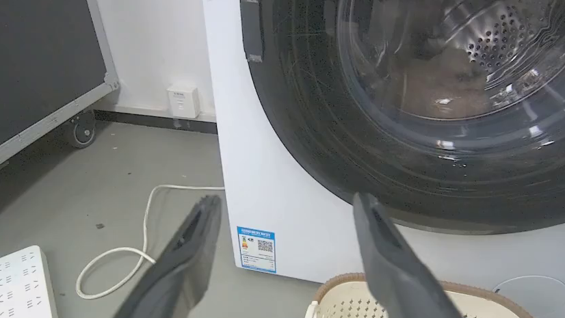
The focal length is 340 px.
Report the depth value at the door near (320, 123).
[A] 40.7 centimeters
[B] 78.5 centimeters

A

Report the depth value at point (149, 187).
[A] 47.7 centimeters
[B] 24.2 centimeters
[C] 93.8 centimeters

C

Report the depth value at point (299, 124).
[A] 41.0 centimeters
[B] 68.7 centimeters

A

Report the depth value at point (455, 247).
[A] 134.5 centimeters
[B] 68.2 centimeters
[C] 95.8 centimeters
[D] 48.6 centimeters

D

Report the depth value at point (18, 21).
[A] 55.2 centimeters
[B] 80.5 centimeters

B

